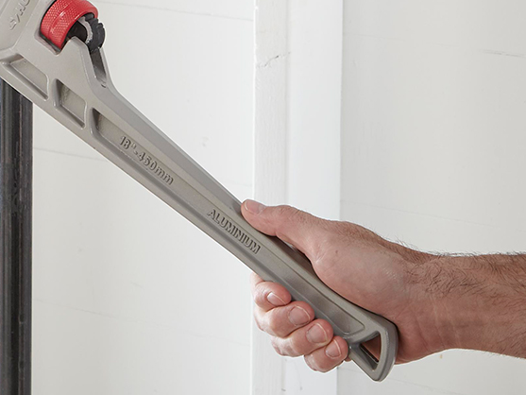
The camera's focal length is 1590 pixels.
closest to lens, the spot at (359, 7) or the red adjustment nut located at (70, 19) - The red adjustment nut located at (70, 19)
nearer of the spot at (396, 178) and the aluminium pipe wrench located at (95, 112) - The aluminium pipe wrench located at (95, 112)
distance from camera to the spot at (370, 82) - 1.54 meters
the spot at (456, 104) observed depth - 1.50 meters
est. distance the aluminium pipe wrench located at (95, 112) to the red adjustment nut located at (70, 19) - 0.07 meters
